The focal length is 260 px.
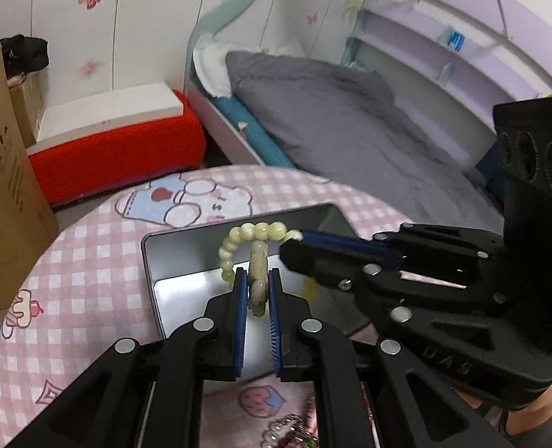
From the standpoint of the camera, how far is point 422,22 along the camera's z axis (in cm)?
98.8

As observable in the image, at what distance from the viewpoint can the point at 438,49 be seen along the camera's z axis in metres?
0.997

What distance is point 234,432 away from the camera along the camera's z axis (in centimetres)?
13.0

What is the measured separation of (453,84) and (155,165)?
164.7 cm

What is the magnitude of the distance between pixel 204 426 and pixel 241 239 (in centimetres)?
13.2

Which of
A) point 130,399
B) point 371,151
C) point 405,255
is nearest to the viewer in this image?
point 130,399

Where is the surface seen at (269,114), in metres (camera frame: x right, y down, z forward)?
(-0.017, -0.388, 0.850)

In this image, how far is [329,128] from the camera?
2.833ft

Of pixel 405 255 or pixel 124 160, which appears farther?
pixel 124 160

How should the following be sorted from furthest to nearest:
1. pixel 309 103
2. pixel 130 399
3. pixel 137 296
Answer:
1. pixel 309 103
2. pixel 137 296
3. pixel 130 399

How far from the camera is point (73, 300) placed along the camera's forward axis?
145mm

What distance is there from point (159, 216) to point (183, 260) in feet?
0.228

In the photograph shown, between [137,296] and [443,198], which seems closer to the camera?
[137,296]

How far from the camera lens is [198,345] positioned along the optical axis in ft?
0.232

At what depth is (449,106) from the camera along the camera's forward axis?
3.691ft

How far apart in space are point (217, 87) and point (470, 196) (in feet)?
3.860

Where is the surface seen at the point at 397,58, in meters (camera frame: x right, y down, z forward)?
(0.771, -1.000, 1.207)

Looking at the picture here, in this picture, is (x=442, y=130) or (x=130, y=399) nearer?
(x=130, y=399)

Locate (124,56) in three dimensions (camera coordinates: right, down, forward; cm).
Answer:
(-66.6, -74.6, 81.4)

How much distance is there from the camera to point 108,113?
776 mm

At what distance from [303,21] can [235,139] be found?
3.164ft

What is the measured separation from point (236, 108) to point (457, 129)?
48.81 inches

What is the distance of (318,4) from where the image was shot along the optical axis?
1081 millimetres
